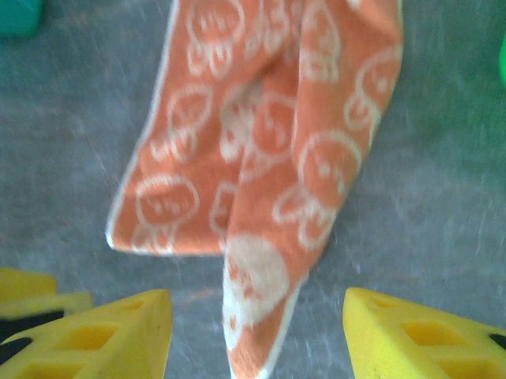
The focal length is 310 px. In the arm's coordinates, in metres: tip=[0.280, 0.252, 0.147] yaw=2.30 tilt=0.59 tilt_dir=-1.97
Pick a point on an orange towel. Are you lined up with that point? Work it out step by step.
Orange towel: at (274, 88)
Going straight down, the gripper lands at: (296, 261)
Gap right in the picture: about -0.019 m
Gap up in the picture: about 0.112 m
Picture right, in the arm's axes = (cos(yaw), sin(yaw)) = (cos(2.30), sin(2.30)) = (-0.666, 0.746)
Picture up, in the arm's axes = (-sin(yaw), cos(yaw)) = (-0.746, -0.666)
Move = gap right * picture right + gap up * picture up = -0.019 * (-0.666, 0.746) + 0.112 * (-0.746, -0.666) = (-0.071, -0.089) m
New position = tip + move = (0.280, 0.252) + (-0.071, -0.089) = (0.209, 0.163) m
Length of the move = sqrt((-0.071)^2 + (-0.089)^2) = 0.114 m
Lined up (within 0.02 m)? 0.114 >= 0.02, so no
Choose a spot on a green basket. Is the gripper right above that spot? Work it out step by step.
Green basket: at (20, 15)
Going straight down, the gripper lands at: (296, 261)
Gap right in the picture: about -0.241 m
Gap up in the picture: about 0.198 m
Picture right, in the arm's axes = (cos(yaw), sin(yaw)) = (cos(2.30), sin(2.30)) = (-0.666, 0.746)
Picture up, in the arm's axes = (-sin(yaw), cos(yaw)) = (-0.746, -0.666)
Move = gap right * picture right + gap up * picture up = -0.241 * (-0.666, 0.746) + 0.198 * (-0.746, -0.666) = (0.013, -0.312) m
New position = tip + move = (0.280, 0.252) + (0.013, -0.312) = (0.293, -0.060) m
Length of the move = sqrt(0.013^2 + (-0.312)^2) = 0.312 m
Lined up (within 0.02 m)? 0.312 >= 0.02, so no
